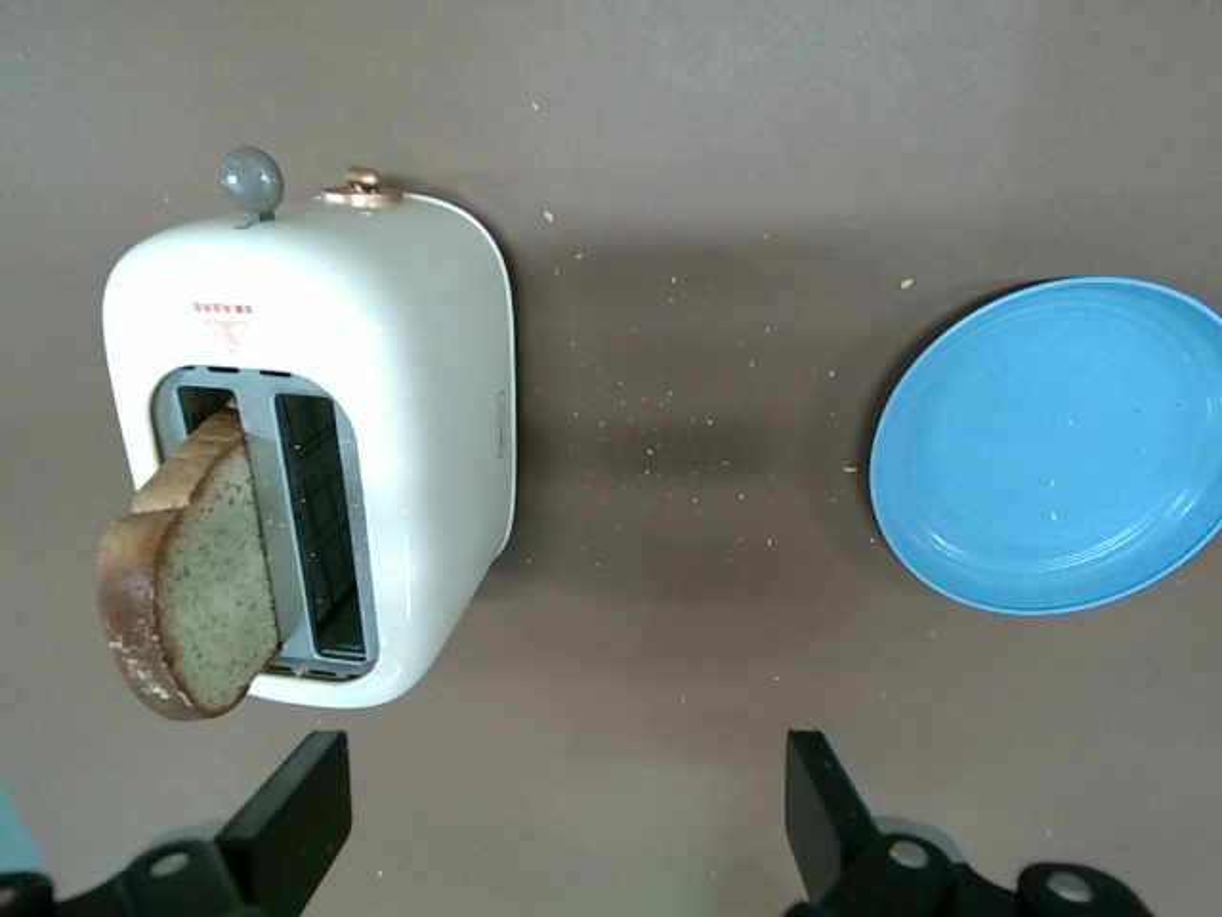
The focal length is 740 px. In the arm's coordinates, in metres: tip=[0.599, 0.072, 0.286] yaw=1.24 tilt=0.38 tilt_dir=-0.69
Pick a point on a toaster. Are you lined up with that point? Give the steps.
Toaster: at (346, 314)
Going straight down, the gripper lands at: (667, 359)
Offset right in the image ≈ -0.107 m
Offset up in the image ≈ 0.064 m
Image right, in the arm's axes = (cos(yaw), sin(yaw)) = (cos(1.24), sin(1.24)) = (0.325, 0.946)
Image up, in the arm's axes = (-sin(yaw), cos(yaw)) = (-0.946, 0.325)
Move = offset right × image right + offset up × image up = -0.107 × (0.325, 0.946) + 0.064 × (-0.946, 0.325) = (-0.095, -0.080) m
New position = tip + move = (0.599, 0.072) + (-0.095, -0.080) = (0.504, -0.008) m
Length of the move = √((-0.095)² + (-0.080)²) = 0.124 m
Lined up (within 0.02 m)? 0.124 ≥ 0.02, so no
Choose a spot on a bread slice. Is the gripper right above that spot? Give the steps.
Bread slice: at (184, 583)
Going straight down, the gripper lands at: (667, 359)
Offset right in the image ≈ -0.159 m
Offset up in the image ≈ -0.022 m
Image right, in the arm's axes = (cos(yaw), sin(yaw)) = (cos(1.24), sin(1.24)) = (0.325, 0.946)
Image up, in the arm's axes = (-sin(yaw), cos(yaw)) = (-0.946, 0.325)
Move = offset right × image right + offset up × image up = -0.159 × (0.325, 0.946) + (-0.022) × (-0.946, 0.325) = (-0.031, -0.158) m
New position = tip + move = (0.599, 0.072) + (-0.031, -0.158) = (0.568, -0.086) m
Length of the move = √((-0.031)² + (-0.158)²) = 0.161 m
Lined up (within 0.02 m)? 0.161 ≥ 0.02, so no
